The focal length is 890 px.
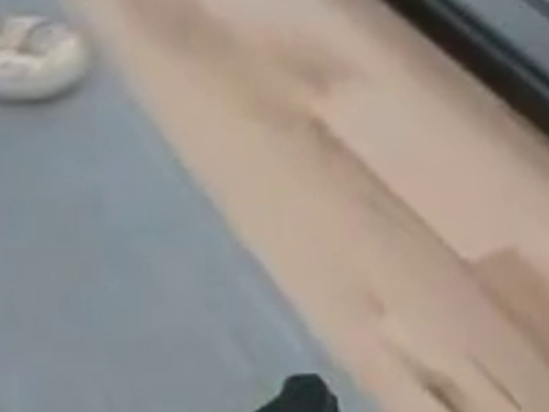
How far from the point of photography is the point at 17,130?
417 millimetres

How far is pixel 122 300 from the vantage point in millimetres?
345

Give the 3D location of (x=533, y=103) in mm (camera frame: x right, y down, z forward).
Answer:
(130, -53, 439)

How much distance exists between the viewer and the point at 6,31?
44.0cm

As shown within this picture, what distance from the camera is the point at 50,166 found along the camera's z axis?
0.40m

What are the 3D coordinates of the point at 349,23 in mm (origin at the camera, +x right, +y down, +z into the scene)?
(43, -100, 504)

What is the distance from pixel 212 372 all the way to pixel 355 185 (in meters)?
0.12

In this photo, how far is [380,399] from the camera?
0.31 m

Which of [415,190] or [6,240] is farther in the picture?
[415,190]

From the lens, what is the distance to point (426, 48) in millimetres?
492

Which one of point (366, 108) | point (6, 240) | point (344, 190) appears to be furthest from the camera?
point (366, 108)

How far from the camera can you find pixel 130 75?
1.487 feet

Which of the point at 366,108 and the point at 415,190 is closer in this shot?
the point at 415,190

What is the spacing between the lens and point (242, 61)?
468 millimetres

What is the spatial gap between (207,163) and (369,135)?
7.6 cm

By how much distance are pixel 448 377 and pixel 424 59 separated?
0.22m

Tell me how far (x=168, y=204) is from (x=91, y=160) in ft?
0.14

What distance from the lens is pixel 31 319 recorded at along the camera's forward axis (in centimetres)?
33.8

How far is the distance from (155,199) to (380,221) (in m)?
0.09

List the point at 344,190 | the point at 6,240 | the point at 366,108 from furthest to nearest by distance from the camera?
1. the point at 366,108
2. the point at 344,190
3. the point at 6,240

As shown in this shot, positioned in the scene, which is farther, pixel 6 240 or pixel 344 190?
pixel 344 190

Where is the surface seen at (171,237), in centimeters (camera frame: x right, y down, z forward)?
(-3.8, 1.3, 37.1)
